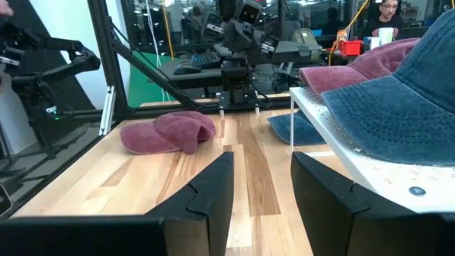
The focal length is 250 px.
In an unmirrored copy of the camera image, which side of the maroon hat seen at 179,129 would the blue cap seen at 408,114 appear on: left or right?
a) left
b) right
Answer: b) right
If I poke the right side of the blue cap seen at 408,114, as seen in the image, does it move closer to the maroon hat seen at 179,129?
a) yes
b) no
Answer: a) yes
